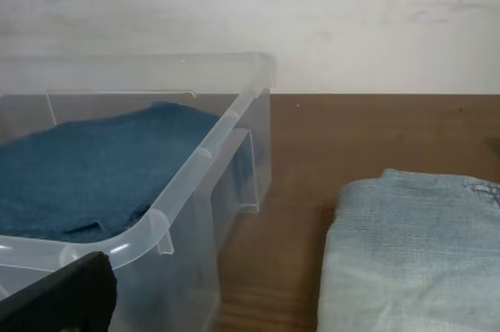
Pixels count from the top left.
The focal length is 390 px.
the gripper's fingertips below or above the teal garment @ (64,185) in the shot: Below
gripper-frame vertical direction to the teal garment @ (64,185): Down
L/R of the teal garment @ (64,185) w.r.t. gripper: Left
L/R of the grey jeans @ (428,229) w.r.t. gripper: Right
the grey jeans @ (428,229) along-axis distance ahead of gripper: 14.9 cm
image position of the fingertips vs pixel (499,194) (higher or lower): Lower
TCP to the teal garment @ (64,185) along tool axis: 21.2 cm
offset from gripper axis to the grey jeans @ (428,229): Right by 9.2 cm; down by 10.6 cm
